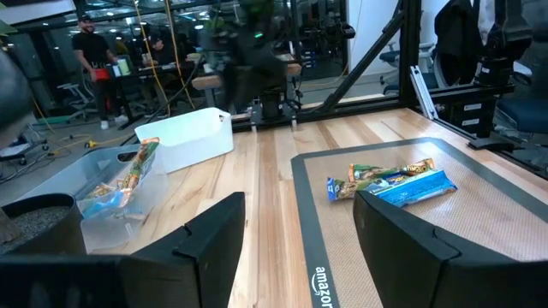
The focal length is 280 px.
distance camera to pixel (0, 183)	2881 millimetres
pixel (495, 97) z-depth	702 millimetres
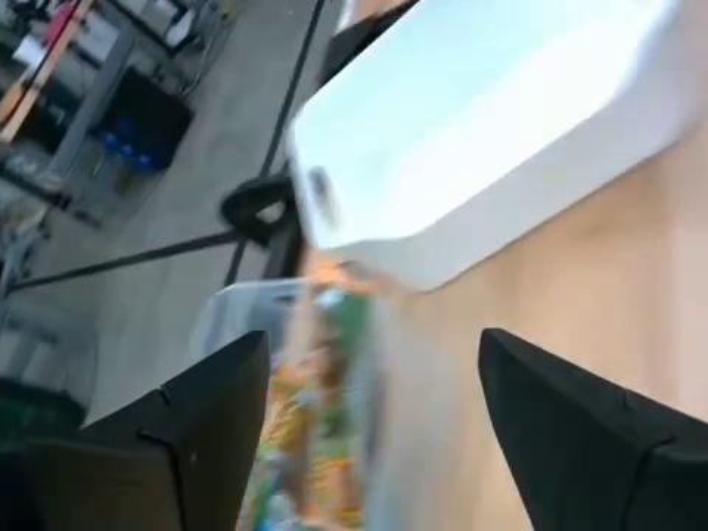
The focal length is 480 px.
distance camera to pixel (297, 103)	2277 millimetres
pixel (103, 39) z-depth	3421 millimetres
